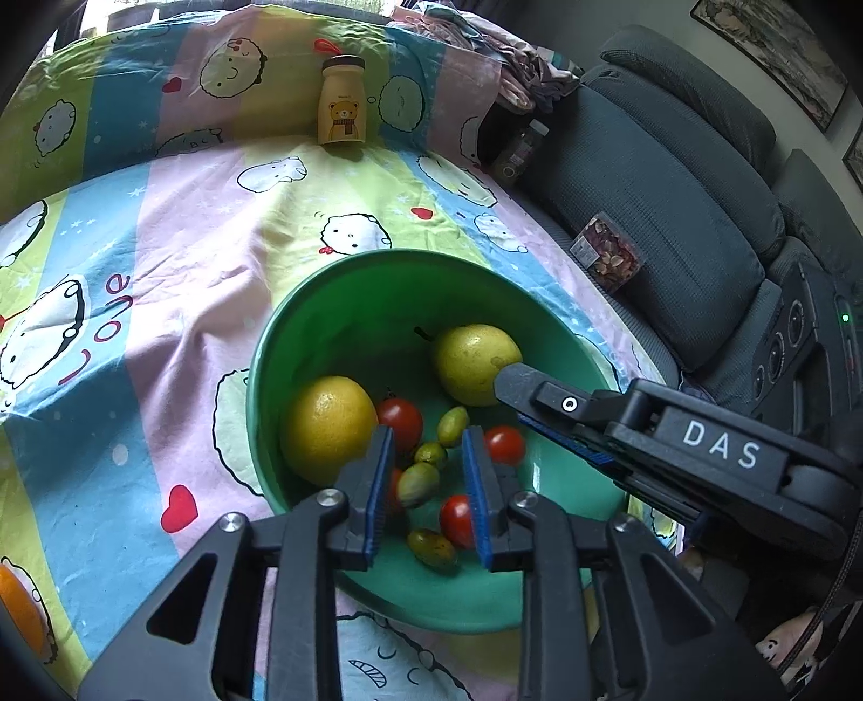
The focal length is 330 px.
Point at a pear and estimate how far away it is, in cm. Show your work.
Pixel: (470, 362)
Endpoints: (451, 397), (493, 325)
Size in the image = √((493 − 451)² + (397 − 325)²) = 83 px
Physical size ≈ 5.5 cm
Distance from the camera = focal length × physical size / size in the image = 330 × 5.5 / 83 = 21.9 cm
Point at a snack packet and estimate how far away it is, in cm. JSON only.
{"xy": [610, 254], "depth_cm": 49.9}
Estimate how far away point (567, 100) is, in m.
0.553
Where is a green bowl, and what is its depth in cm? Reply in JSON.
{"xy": [346, 291], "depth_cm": 18.0}
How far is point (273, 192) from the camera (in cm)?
26.0
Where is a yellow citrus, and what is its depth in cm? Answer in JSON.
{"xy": [327, 421], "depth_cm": 13.9}
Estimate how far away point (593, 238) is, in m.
0.511
